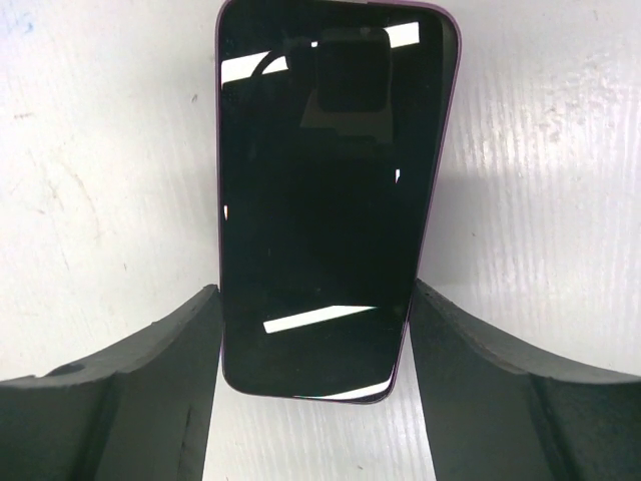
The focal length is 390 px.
Question: What is the true 3D distance from the spot at pixel (87, 252) to the phone seen at (321, 201) in m? Leave out the unit.
Answer: 0.130

Question: how about the phone seen at (321, 201), is it farther than 0.089 m from the camera
Answer: yes

Question: I want to know how far the spot at pixel (367, 150) is from the spot at pixel (174, 152). Measure in m. Leave out the unit.
Answer: 0.087

Question: I'm trying to figure out if the spot at pixel (87, 252) or the spot at pixel (187, 311) is closer to the camera. Which?
Answer: spot at pixel (187, 311)

Question: Tell me the distance from the camera to the spot at pixel (432, 303). Measure in m. Leave out the unit.
Answer: 0.119

Question: Tell me how far into the scene the spot at pixel (174, 152) sits, measured from the camera. Measure in m. Leave out the unit.
Answer: 0.162

Question: camera to the spot at pixel (325, 256) distance pls
Measure in m. Leave out the unit.
Answer: 0.131

Question: I want to know how far the spot at pixel (547, 263) is from the camera. Measure in m. Leave out the unit.
Answer: 0.140

